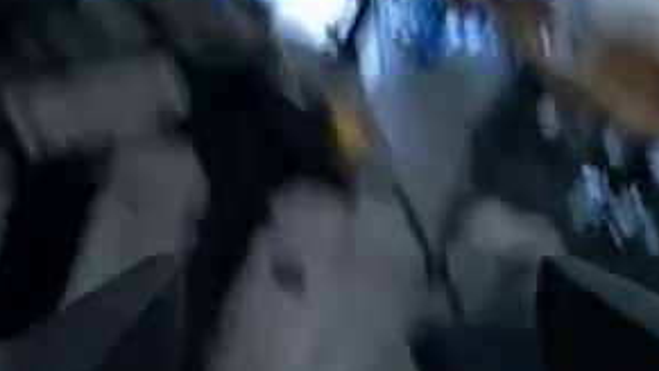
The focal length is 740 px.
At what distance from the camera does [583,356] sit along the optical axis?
9.4 cm

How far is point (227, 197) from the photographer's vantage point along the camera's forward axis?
467 millimetres

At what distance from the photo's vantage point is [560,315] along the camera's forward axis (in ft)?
0.33

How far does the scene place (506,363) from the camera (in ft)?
4.74

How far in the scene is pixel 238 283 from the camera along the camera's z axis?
0.53 metres

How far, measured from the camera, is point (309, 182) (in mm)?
480

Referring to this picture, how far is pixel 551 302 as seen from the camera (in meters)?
0.10

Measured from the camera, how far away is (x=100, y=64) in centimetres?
34.8

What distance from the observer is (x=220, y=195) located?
46.6cm
